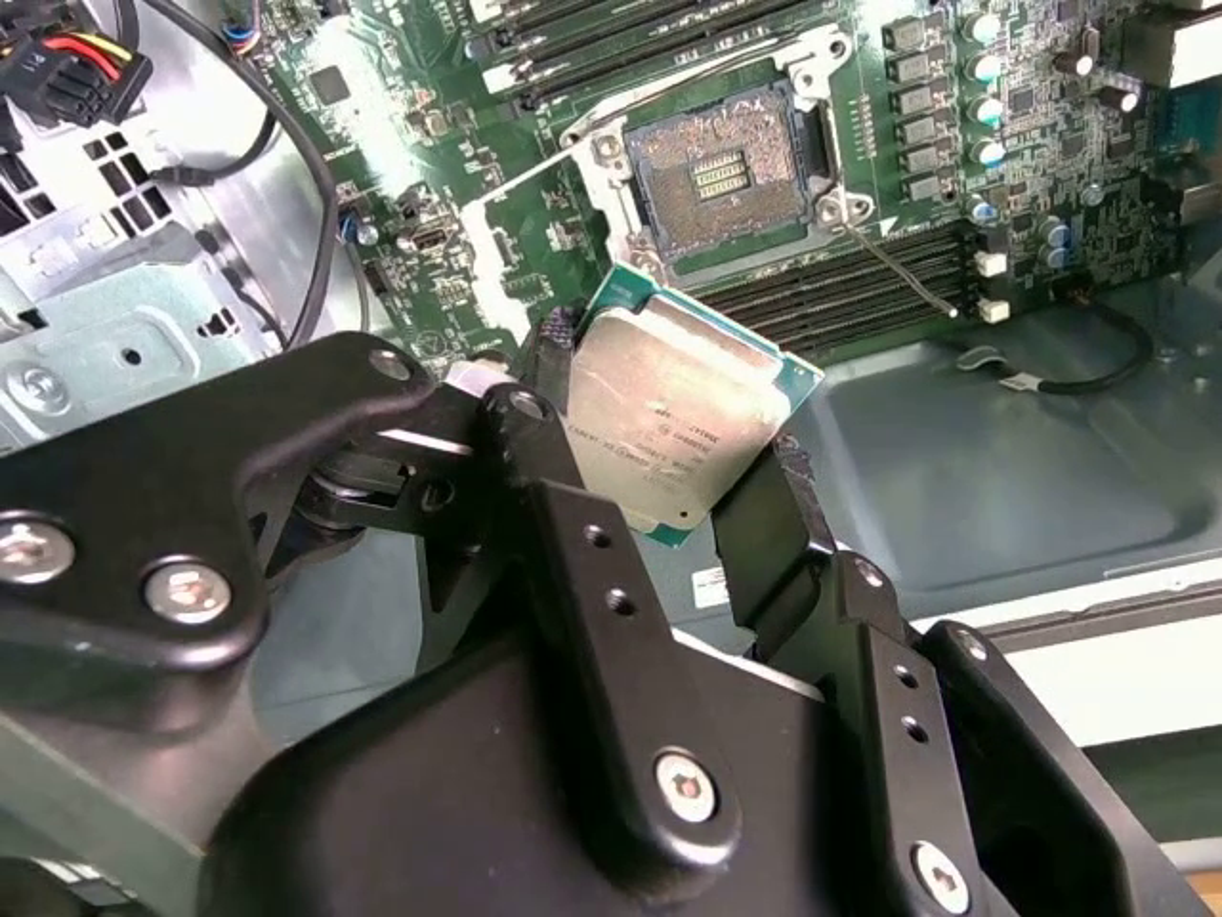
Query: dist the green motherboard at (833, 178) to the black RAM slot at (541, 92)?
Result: Around 4.3 in
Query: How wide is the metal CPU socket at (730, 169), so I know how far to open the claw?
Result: Around 2.1 in
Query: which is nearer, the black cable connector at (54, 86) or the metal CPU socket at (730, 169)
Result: The black cable connector
